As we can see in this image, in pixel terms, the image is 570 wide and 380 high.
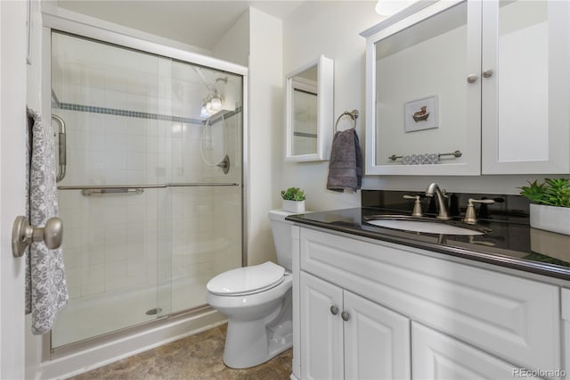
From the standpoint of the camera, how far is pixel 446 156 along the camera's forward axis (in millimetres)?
1164

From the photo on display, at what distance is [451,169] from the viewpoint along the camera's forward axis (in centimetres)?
113

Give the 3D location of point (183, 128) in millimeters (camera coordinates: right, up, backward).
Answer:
(-802, 484, -2072)

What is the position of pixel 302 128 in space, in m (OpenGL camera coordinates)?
(0.12, 0.43, -1.85)

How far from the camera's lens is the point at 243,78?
6.73 ft

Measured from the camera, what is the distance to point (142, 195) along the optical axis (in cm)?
202

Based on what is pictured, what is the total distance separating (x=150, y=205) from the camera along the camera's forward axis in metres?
2.04

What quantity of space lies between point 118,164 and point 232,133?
0.87 meters

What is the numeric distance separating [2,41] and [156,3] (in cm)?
212

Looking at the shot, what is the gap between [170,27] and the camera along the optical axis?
229 centimetres

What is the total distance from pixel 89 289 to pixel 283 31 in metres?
2.47

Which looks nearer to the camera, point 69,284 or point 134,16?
point 69,284

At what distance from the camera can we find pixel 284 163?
2.15 meters

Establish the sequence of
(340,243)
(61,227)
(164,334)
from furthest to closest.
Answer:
1. (164,334)
2. (340,243)
3. (61,227)

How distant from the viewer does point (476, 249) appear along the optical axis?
0.65m

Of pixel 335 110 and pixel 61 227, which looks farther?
pixel 335 110

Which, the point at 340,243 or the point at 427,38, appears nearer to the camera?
the point at 340,243

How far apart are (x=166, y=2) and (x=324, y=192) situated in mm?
1855

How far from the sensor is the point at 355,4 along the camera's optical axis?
1.56 meters

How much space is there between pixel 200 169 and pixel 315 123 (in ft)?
3.31

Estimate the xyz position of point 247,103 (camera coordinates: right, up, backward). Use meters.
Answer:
(-0.30, 0.68, -2.05)

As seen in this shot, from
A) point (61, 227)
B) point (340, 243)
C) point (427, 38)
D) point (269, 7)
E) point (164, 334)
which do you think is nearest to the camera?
point (61, 227)

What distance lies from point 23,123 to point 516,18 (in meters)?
1.52
